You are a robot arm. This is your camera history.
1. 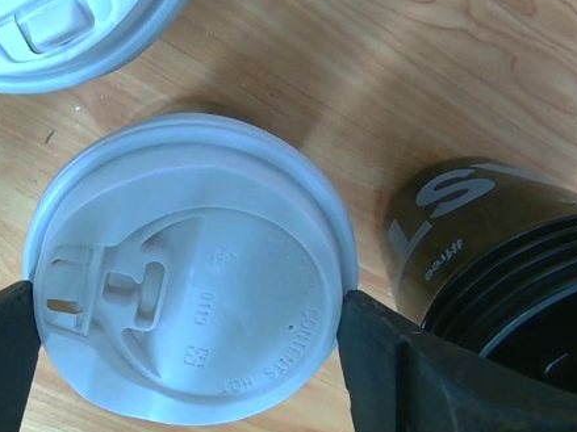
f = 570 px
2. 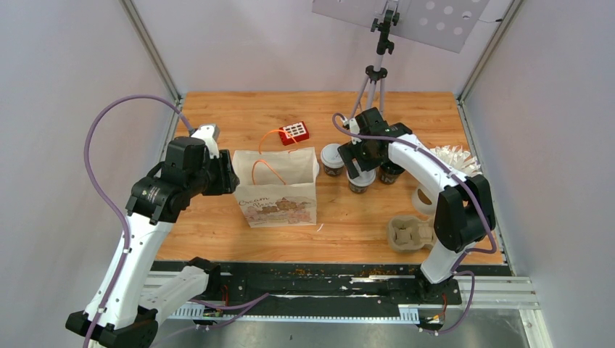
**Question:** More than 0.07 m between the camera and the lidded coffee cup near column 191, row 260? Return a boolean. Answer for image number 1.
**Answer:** True

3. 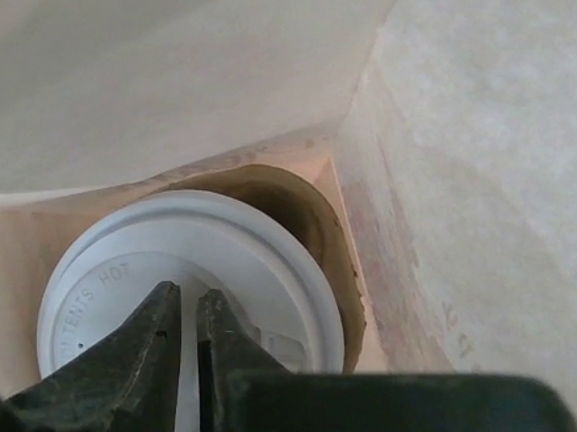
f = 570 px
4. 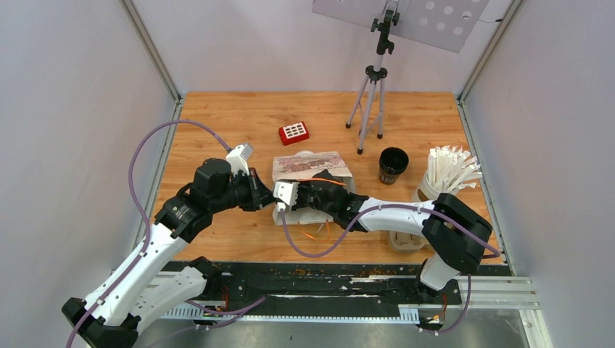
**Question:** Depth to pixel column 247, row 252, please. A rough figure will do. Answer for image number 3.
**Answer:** Pixel column 247, row 252 appears at a camera distance of 0.11 m.

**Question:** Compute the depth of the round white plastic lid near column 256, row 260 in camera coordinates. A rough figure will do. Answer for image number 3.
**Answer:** The depth of the round white plastic lid near column 256, row 260 is 0.10 m.

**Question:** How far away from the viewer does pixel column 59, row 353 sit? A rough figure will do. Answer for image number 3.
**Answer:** The camera is separated from pixel column 59, row 353 by 0.11 m.

